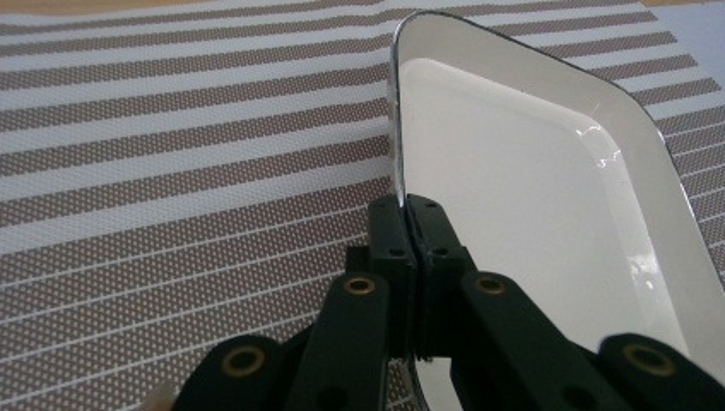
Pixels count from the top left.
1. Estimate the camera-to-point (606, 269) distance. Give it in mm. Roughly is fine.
165 mm.
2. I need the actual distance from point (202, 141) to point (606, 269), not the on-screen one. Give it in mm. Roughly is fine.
190 mm.
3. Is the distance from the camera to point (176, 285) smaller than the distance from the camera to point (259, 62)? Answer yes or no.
Yes.
